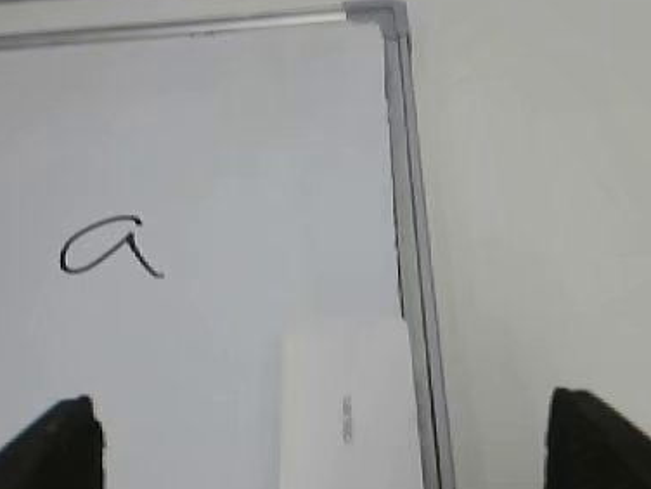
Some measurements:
Relative to the spot at pixel (643,307), how far back does the spot at pixel (428,14) sit, in metres? Number only.
=> 0.202
Relative to the spot at pixel (400,280), how far back does the spot at pixel (130,66) sit, in metres? Number only.
=> 0.173
Relative to the spot at pixel (473,255), how far back does the spot at pixel (212,85) sit, in metres? Number only.
=> 0.129
